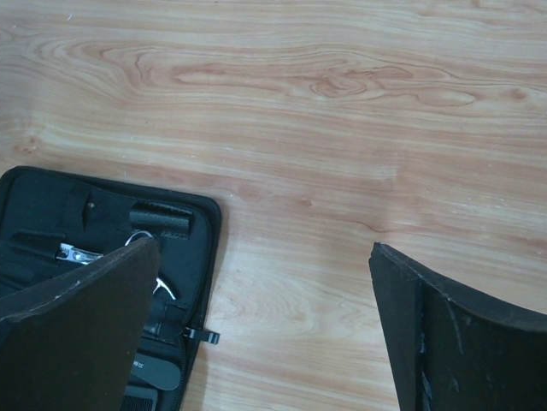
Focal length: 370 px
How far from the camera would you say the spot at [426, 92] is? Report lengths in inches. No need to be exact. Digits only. 11
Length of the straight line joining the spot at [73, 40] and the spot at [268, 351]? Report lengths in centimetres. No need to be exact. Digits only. 35
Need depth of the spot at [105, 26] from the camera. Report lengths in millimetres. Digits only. 356
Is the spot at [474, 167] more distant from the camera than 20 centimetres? yep
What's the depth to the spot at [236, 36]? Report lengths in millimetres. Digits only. 327
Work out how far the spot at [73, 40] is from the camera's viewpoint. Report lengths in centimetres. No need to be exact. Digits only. 36
